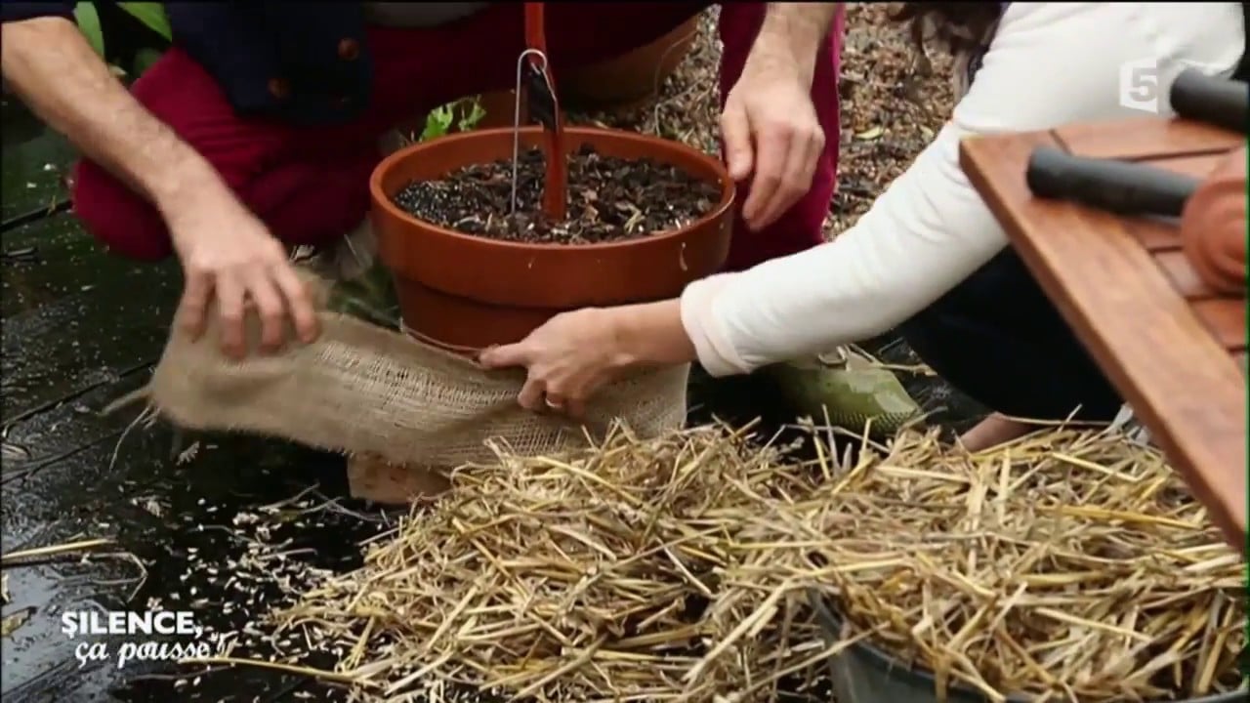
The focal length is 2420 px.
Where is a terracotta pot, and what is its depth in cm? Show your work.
Position in the image: (531, 272)
Opposite edges: (382, 258), (729, 227)
Apparent span = sqrt((729 - 382)**2 + (258 - 227)**2) = 348 px
Actual span ~ 30.6 cm
Distance from the camera = focal length * actual span / apparent span = 2420 * 30.6 / 348 = 212.8 cm
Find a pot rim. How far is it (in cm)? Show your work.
Position in the image: (549, 247)
Opposite edges: (369, 186), (736, 189)
Apparent span = sqrt((736 - 369)**2 + (189 - 186)**2) = 367 px
Actual span ~ 33.0 cm
Distance from the camera = focal length * actual span / apparent span = 2420 * 33.0 / 367 = 217.6 cm
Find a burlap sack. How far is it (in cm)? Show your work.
Position in the image: (389, 396)
Opposite edges: (152, 382), (682, 419)
Apparent span = sqrt((682 - 152)**2 + (419 - 382)**2) = 531 px
Actual span ~ 47.4 cm
Distance from the camera = focal length * actual span / apparent span = 2420 * 47.4 / 531 = 216.0 cm
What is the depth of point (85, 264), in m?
2.561
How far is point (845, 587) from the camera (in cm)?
178.5
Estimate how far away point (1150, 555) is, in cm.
182.7
